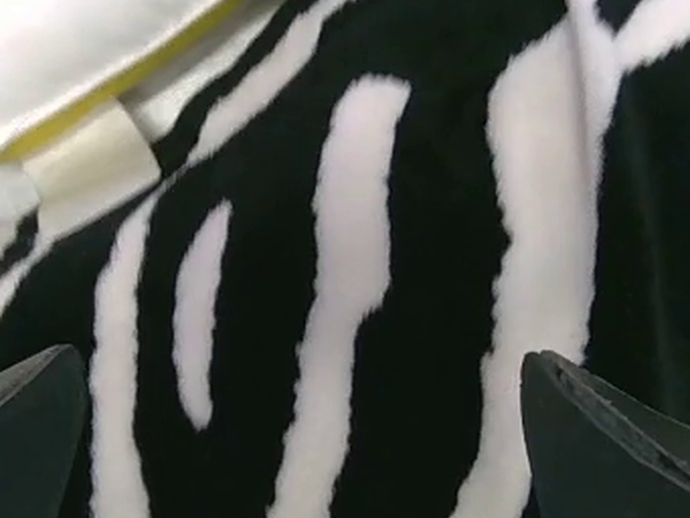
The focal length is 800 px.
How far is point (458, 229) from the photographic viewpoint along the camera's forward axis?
0.221 metres

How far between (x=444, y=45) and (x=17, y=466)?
186 millimetres

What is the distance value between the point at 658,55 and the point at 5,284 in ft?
0.682

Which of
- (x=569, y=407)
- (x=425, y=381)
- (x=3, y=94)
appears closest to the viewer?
(x=569, y=407)

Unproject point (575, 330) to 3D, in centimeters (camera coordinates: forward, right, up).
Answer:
(21.1, 6.1, -1.9)

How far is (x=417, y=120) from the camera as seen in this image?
0.788ft

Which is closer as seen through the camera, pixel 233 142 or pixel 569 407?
pixel 569 407

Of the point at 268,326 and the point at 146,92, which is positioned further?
the point at 146,92

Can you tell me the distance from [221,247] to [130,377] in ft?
0.148

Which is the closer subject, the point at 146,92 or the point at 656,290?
the point at 656,290

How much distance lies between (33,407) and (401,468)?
0.365ft

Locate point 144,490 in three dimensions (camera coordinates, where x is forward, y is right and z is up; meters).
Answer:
(0.214, -0.055, -0.063)

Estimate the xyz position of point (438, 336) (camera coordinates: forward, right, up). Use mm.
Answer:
(213, 25, -21)

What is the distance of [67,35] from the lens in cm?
27.9

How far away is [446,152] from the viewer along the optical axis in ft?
0.761

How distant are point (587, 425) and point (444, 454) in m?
0.103

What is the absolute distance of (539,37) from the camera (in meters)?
0.237

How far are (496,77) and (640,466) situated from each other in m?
0.165

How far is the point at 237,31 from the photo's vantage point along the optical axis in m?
0.318

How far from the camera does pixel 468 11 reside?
0.839 feet

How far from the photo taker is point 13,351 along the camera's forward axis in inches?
9.13

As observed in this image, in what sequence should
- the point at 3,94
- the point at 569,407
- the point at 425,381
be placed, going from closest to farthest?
the point at 569,407, the point at 425,381, the point at 3,94

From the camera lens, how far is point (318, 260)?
0.738 ft
